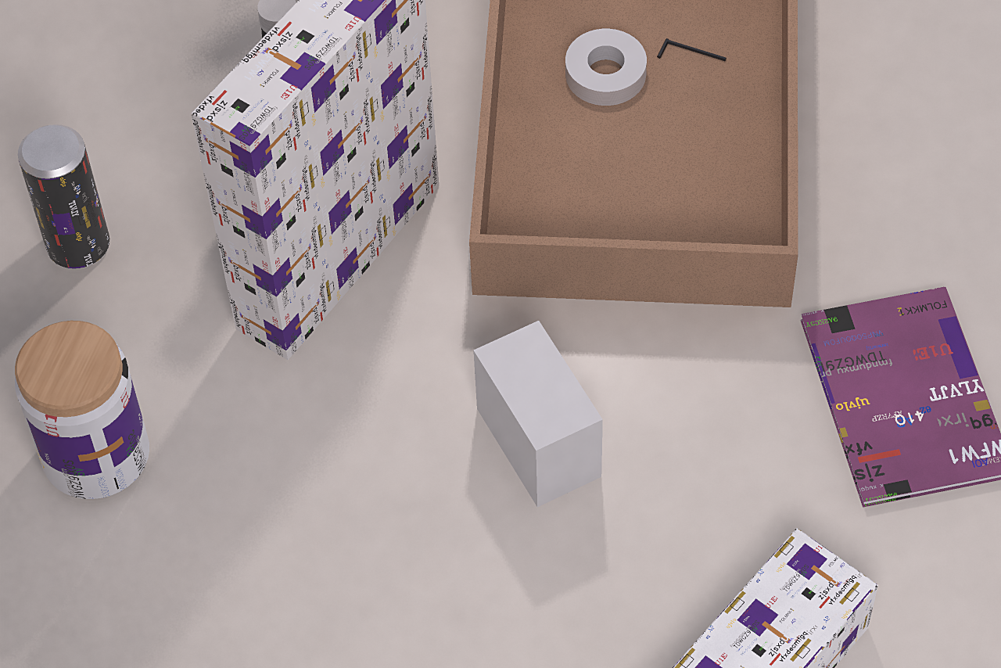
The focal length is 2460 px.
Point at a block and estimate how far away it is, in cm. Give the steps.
Position in the image: (538, 413)
Edges: (494, 340), (583, 485)
Span in the image = √((583 − 494)² + (485 − 340)²) = 170 px
Real span ≈ 13.3 cm
Depth = focal length × real span ÷ span in the image = 2460 × 13.3 ÷ 170 = 192.5 cm
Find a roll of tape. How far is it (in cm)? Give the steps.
Position in the image: (605, 84)
Edges: (565, 67), (646, 67)
Span in the image = 646 − 565 = 81 px
Real span ≈ 6.9 cm
Depth = focal length × real span ÷ span in the image = 2460 × 6.9 ÷ 81 = 209.6 cm
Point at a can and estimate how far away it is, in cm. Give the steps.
Position in the image: (64, 195)
Edges: (33, 206), (96, 187)
Span in the image = √((96 − 33)² + (206 − 187)²) = 66 px
Real span ≈ 5.2 cm
Depth = focal length × real span ÷ span in the image = 2460 × 5.2 ÷ 66 = 193.8 cm
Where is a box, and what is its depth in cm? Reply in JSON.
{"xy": [317, 158], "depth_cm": 184.9}
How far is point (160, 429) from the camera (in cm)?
195.1
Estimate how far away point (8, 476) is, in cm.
193.1
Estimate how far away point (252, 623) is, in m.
1.86
